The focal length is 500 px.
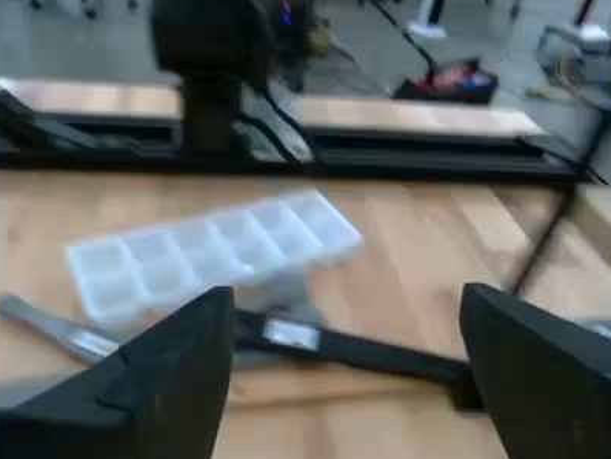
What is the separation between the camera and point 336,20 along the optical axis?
3.486 metres

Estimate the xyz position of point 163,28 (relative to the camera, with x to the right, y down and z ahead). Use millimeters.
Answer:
(-101, -143, 352)

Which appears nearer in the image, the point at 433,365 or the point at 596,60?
the point at 433,365

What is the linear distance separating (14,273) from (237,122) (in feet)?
0.669

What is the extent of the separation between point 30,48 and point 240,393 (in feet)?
8.871

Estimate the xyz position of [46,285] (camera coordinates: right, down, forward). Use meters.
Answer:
(-0.162, 0.035, 0.311)

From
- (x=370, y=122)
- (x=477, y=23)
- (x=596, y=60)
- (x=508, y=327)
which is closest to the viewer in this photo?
(x=508, y=327)

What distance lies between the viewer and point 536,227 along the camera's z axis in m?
0.439

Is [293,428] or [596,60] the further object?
[596,60]

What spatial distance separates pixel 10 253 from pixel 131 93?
0.261m

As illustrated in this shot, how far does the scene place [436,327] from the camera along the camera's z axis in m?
0.328

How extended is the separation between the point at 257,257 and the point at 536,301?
20.4 cm

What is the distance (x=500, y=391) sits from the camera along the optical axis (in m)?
0.089

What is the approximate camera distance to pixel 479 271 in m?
0.381

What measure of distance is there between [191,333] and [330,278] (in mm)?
275

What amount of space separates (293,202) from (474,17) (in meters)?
4.124

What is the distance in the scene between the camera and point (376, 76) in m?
2.749

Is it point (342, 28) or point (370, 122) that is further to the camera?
point (342, 28)

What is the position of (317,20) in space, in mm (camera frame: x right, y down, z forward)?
(84, -1431, 3413)

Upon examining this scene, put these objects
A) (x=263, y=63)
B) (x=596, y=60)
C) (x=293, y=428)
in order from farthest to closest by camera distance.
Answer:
(x=596, y=60) → (x=263, y=63) → (x=293, y=428)

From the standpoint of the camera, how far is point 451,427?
270mm

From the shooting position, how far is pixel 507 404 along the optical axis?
0.285 ft

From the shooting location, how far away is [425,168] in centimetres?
46.4
